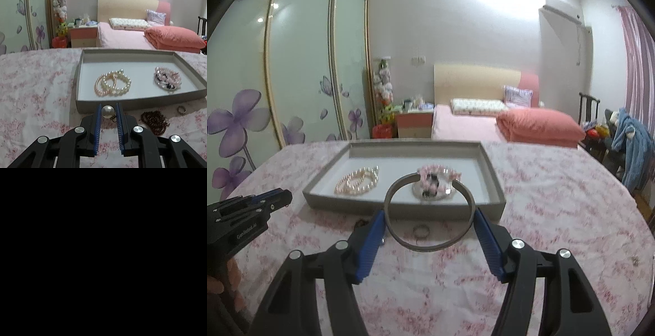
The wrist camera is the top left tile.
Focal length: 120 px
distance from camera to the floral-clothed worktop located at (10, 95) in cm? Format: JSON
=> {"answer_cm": 23.8}
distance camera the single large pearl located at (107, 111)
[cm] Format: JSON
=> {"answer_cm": 12.2}
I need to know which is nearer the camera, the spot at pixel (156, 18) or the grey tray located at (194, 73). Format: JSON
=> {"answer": "grey tray located at (194, 73)"}
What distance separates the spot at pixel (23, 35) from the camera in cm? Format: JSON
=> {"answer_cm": 112.6}
